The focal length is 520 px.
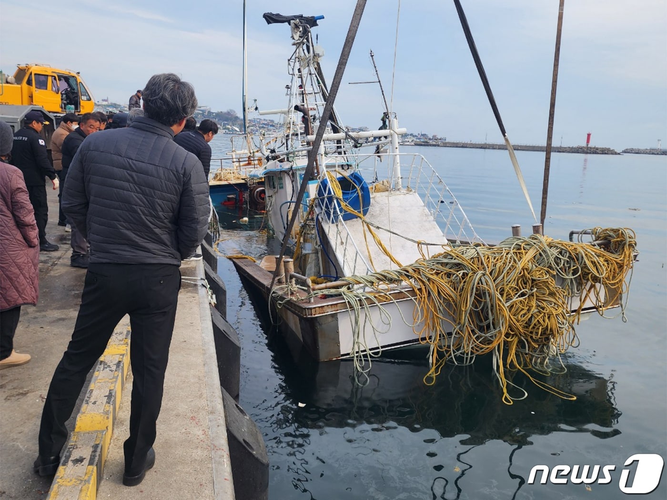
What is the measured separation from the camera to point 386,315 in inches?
251

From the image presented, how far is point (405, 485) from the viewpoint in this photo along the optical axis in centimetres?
461

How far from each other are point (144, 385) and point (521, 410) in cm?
489

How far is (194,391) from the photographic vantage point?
3.52 meters

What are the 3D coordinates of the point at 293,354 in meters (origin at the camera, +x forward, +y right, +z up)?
(7.57, -0.59, -1.53)

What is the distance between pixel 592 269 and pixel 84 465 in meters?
5.94

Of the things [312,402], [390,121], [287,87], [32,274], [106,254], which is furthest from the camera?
[287,87]

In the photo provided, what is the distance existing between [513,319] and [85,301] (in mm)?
4919

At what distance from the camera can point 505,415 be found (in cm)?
592

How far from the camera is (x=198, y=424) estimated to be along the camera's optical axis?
3.14 meters

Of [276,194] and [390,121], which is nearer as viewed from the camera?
[390,121]

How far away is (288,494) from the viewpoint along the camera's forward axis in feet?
14.6

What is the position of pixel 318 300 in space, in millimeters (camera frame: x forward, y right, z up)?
(6375, -184, -623)

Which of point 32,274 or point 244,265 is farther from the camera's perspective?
point 244,265

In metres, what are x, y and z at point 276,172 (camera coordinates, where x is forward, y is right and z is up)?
(15.98, -1.77, 2.40)

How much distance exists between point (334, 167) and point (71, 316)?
10194mm

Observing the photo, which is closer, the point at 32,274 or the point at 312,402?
the point at 32,274

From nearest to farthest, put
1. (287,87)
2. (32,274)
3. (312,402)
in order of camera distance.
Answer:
(32,274)
(312,402)
(287,87)

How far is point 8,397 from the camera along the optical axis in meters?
3.38

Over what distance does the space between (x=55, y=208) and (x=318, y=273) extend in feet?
19.6

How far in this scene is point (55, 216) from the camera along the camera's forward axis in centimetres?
977

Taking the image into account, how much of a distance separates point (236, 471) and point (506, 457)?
9.70 feet

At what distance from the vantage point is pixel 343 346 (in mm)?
6504
